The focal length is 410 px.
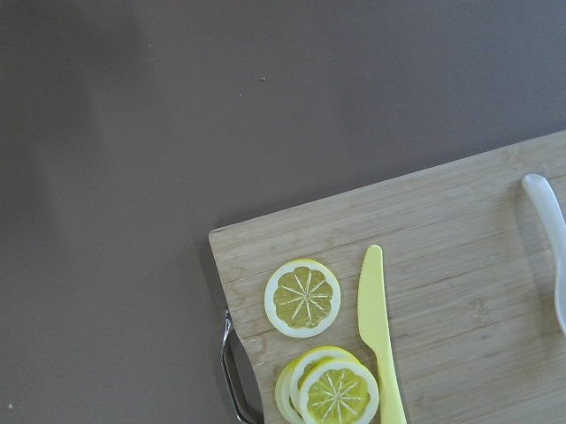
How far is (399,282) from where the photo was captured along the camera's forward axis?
1.041 ft

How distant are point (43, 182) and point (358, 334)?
0.268 meters

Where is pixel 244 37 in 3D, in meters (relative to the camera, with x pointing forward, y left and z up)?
(0.325, 0.031, 0.140)

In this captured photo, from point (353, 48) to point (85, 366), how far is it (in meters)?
0.328

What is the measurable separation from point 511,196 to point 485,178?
0.025 meters

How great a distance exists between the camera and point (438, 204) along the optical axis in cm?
31.9

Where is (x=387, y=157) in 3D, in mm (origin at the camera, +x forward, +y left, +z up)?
(333, -84, 46)

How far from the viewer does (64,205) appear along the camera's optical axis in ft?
1.039

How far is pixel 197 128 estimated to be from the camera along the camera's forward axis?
1.059ft

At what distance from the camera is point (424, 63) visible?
33.4cm

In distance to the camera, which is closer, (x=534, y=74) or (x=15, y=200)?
(x=15, y=200)

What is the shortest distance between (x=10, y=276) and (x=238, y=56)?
24.6 centimetres

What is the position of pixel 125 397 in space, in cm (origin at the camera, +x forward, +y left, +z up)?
(32.1, 12.4, -14.3)

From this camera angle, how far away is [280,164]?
0.327 metres

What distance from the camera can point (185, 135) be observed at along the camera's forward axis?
0.322 meters

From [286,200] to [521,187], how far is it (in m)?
0.185

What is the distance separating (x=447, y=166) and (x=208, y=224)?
0.632 ft

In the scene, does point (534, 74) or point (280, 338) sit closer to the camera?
point (280, 338)

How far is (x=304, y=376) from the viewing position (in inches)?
11.81

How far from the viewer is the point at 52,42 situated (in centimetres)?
31.5
